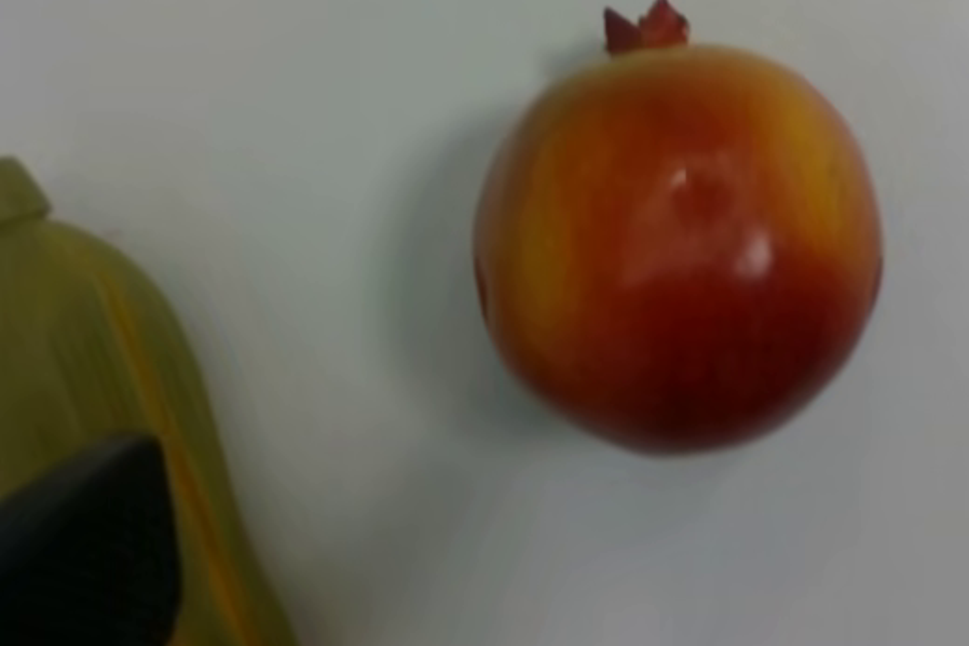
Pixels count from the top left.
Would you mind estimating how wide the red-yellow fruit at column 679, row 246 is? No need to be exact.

Edge to edge, the red-yellow fruit at column 679, row 246 spans 7 centimeters.

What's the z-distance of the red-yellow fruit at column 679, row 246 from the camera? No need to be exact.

The red-yellow fruit at column 679, row 246 has a depth from the camera of 18 centimeters.

